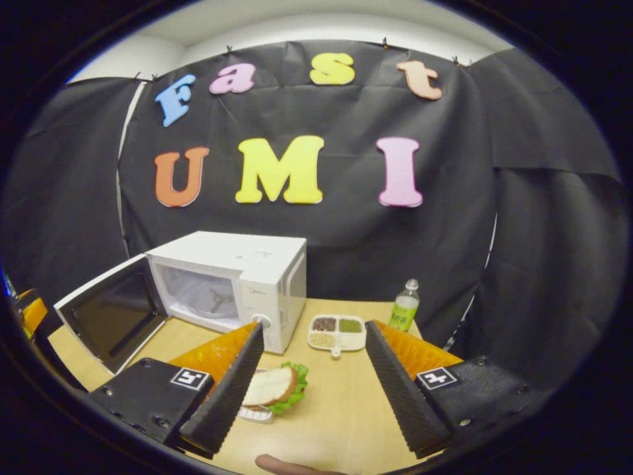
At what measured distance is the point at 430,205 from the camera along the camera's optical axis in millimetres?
734

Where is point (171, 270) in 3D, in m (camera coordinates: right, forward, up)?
(-0.454, 0.545, -0.115)

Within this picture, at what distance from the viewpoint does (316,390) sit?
348 mm

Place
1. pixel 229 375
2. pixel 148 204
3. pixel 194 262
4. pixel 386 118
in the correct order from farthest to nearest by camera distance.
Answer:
pixel 148 204 → pixel 386 118 → pixel 194 262 → pixel 229 375

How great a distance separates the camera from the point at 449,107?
59.7 cm

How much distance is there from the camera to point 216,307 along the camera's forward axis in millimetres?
578

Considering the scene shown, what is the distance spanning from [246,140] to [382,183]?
0.577 m

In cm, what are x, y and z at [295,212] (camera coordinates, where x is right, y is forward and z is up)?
(-7.9, 80.6, 11.1)

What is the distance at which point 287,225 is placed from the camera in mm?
820

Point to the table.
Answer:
[339, 409]

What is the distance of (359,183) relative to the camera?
75.3 cm

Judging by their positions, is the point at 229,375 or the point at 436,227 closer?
the point at 229,375

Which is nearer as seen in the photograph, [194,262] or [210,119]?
[194,262]

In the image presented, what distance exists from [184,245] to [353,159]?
678mm

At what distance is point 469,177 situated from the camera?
671 millimetres

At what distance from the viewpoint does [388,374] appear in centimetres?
8.9

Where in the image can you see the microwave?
(227, 280)

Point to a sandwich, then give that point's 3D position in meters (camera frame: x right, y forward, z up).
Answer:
(273, 386), at (-0.062, 0.242, -0.257)

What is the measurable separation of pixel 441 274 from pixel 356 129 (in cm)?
75.6

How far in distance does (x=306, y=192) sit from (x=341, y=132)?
304 millimetres
